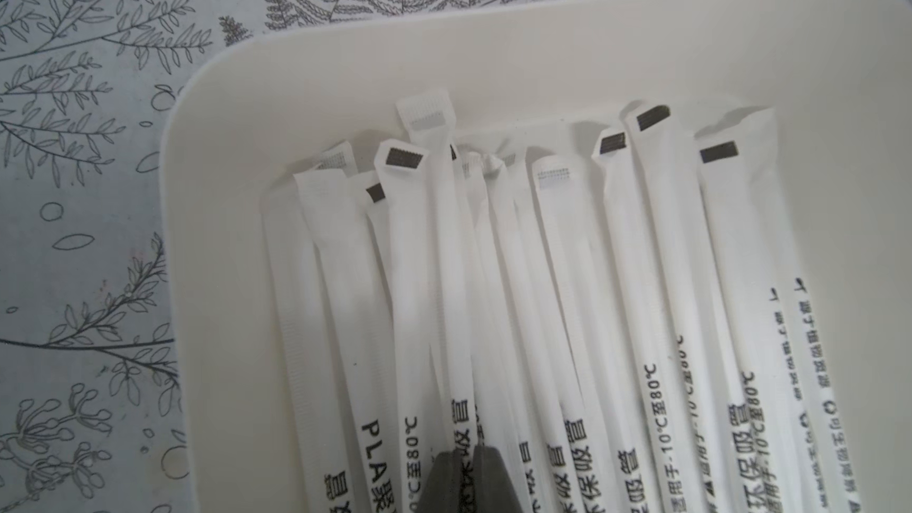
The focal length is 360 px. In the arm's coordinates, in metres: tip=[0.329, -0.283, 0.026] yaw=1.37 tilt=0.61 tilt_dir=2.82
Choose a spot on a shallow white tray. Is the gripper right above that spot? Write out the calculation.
Shallow white tray: pixel (812, 43)
Going straight down, the gripper lands at: (462, 464)
Gap right in the image ≈ 0.100 m
Gap up in the image ≈ 0.109 m
Image right, in the arm's axes = (cos(yaw), sin(yaw)) = (cos(1.37), sin(1.37)) = (0.199, 0.980)
Image up, in the arm's axes = (-sin(yaw), cos(yaw)) = (-0.980, 0.199)
Move = gap right · image right + gap up · image up = 0.100 · (0.199, 0.980) + 0.109 · (-0.980, 0.199) = (-0.087, 0.120) m
Target = tip + move = (0.329, -0.283) + (-0.087, 0.120) = (0.242, -0.163) m
Distance to move = √((-0.087)² + 0.120²) = 0.148 m
Lined up (within 0.02 m)? 0.148 ≥ 0.02, so no
